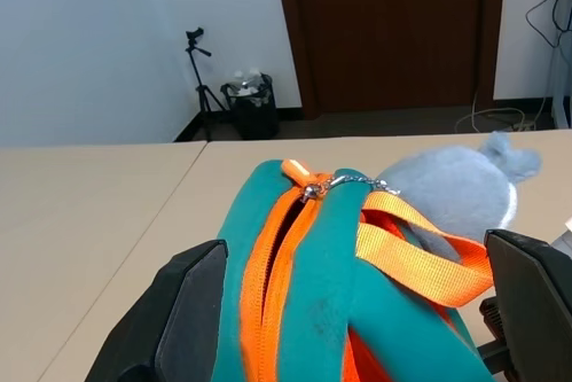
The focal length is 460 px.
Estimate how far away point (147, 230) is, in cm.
62.4
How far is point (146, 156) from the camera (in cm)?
79.2
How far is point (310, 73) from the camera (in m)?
2.28
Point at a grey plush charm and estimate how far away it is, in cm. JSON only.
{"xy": [459, 186], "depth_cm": 25.8}
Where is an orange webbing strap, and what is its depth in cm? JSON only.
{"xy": [452, 283], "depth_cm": 20.8}
